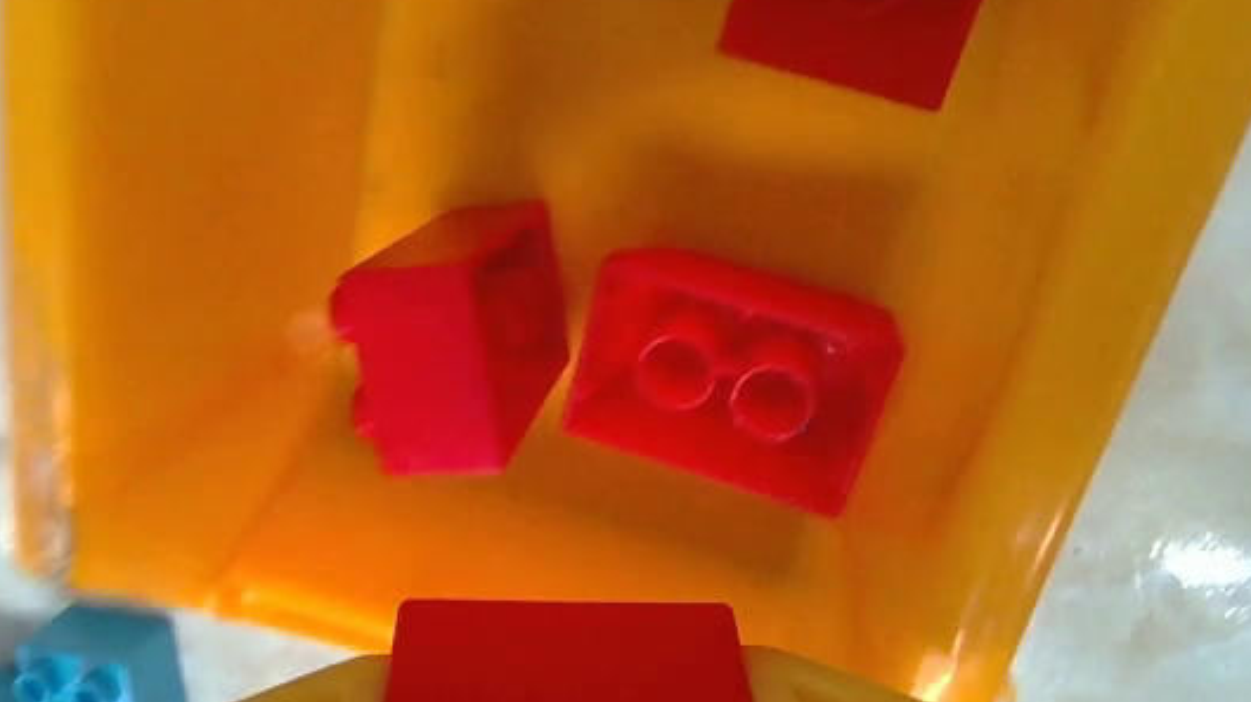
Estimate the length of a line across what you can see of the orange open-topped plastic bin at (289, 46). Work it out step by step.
Actual size ≈ 12.7 cm
Edges: (15, 244), (1190, 244)
Size in the image = 1190 − 15 = 1175 px
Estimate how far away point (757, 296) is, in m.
0.145
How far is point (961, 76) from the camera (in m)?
0.143
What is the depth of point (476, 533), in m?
0.179
